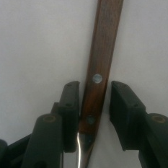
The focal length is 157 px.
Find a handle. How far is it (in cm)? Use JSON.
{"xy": [102, 61], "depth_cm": 8.5}
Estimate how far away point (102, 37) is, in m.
0.084
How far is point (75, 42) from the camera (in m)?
0.111
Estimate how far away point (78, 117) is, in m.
0.082
